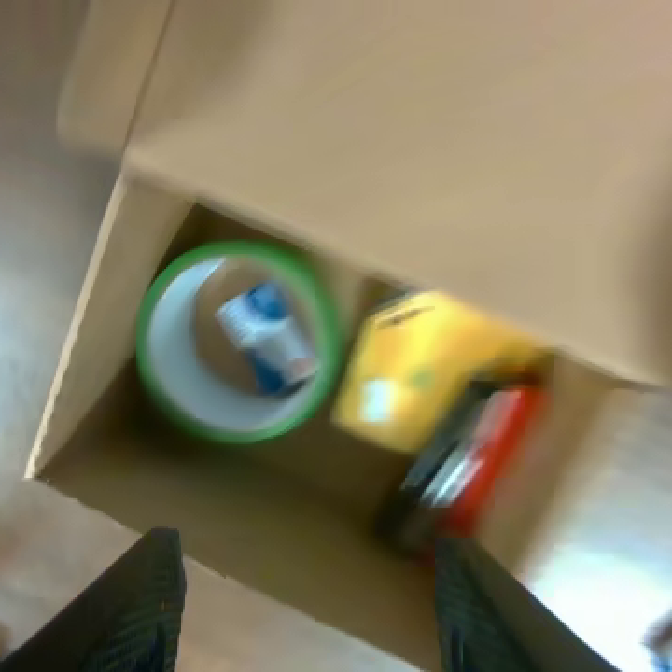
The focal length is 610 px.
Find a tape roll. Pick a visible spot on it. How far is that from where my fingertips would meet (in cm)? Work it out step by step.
Where the fingertips would meet: pixel (308, 556), depth ≈ 9.5 cm
Tape roll: pixel (230, 417), depth ≈ 28.8 cm
Forward = object depth - fingertip depth = 28.8 - 9.5 = 19.3 cm
Right of the fingertips ≈ -3.8 cm
Down from the fingertips ≈ 0.5 cm
Distance = √(forward² + right² + down²) = √(19.3² + (-3.8)² + 0.5²) = 19.7 cm
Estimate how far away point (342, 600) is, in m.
0.25
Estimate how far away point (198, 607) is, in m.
0.36
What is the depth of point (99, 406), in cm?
27.7
